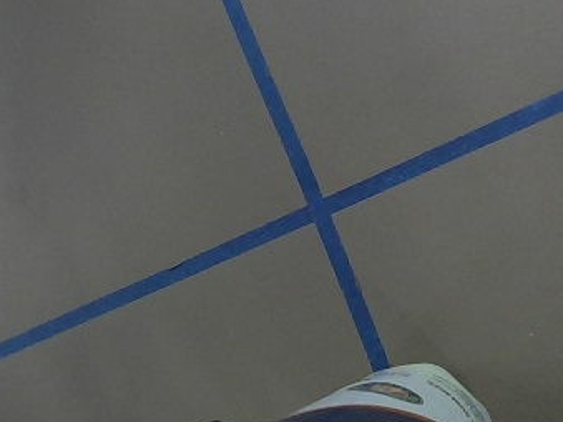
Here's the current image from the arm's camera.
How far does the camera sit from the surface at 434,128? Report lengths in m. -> 0.408 meters.
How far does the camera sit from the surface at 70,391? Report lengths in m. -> 0.475 meters.
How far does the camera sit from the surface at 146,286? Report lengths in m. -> 0.461 meters.
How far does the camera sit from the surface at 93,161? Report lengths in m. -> 0.477 meters.
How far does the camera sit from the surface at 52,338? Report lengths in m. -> 0.481 meters.
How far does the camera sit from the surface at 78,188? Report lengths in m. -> 0.480 meters.
